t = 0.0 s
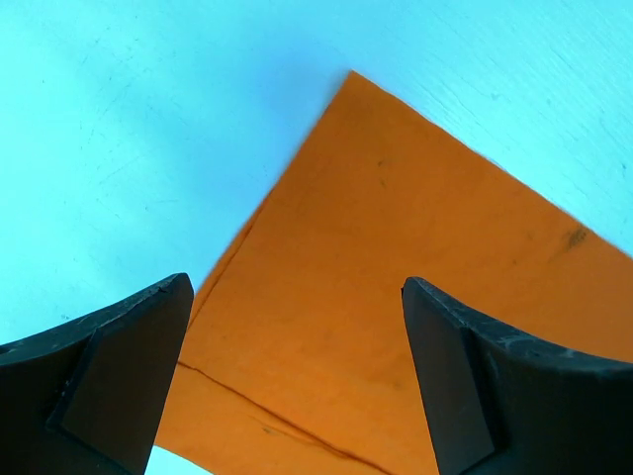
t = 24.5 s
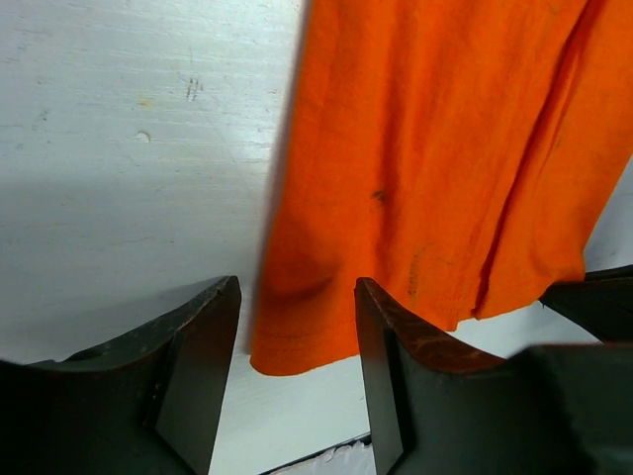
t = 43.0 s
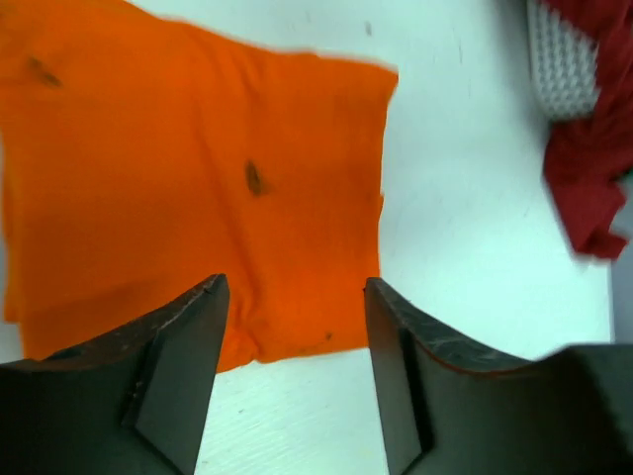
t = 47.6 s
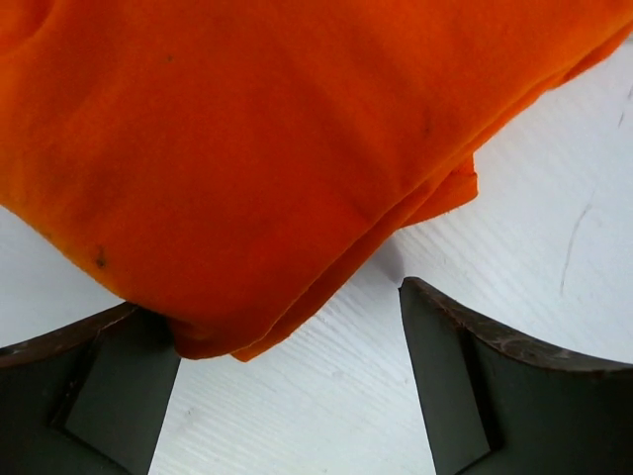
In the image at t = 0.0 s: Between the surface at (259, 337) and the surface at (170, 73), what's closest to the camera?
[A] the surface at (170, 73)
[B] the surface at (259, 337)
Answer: A
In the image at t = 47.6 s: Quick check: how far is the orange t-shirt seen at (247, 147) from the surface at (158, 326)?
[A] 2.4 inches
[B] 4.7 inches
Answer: A
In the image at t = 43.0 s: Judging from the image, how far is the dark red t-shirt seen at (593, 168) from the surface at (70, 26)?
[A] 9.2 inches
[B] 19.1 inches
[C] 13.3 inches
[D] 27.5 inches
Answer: B
